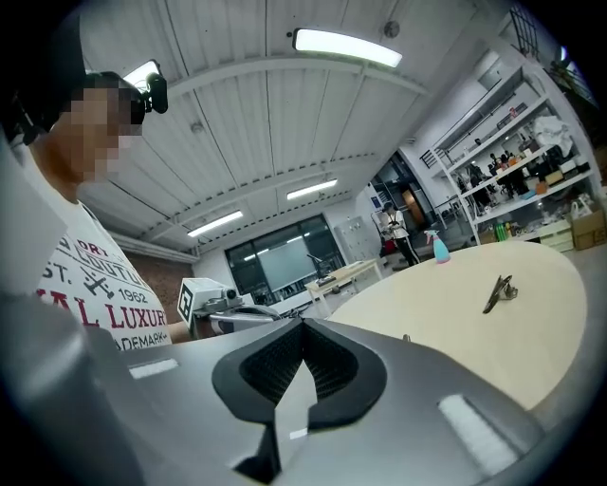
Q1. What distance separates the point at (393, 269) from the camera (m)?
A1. Roughly 3.97 meters from the viewpoint.

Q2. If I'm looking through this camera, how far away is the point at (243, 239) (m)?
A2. That's 4.42 meters.

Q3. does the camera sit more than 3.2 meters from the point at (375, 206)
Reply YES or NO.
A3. YES.

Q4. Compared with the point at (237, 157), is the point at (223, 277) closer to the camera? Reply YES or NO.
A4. NO.

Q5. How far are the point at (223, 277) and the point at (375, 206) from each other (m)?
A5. The distance is about 5.96 meters.

